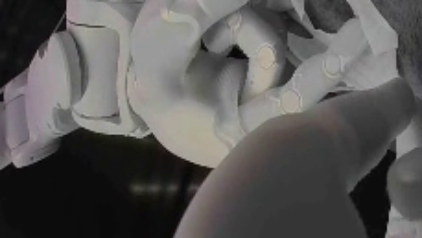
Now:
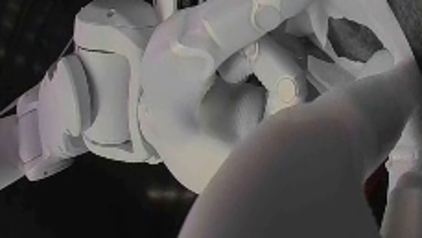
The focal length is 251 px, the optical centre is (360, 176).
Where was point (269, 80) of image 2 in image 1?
[251, 48]
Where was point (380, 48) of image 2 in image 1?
[351, 17]
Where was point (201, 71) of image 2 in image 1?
[188, 37]
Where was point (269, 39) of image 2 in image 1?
[251, 11]
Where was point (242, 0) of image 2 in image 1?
out of view
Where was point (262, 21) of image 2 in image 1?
out of view
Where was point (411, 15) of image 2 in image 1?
out of view
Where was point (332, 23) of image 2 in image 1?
out of view
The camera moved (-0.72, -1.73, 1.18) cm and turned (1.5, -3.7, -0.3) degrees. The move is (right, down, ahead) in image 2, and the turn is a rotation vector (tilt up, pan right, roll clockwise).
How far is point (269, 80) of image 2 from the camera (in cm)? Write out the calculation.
Match in image 1: (251, 48)
Lens distortion: too large to triangulate
Estimated depth ≈ 13.9 cm
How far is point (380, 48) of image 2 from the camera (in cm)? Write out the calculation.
Match in image 1: (351, 17)
Lens distortion: too large to triangulate
Estimated depth ≈ 12.6 cm
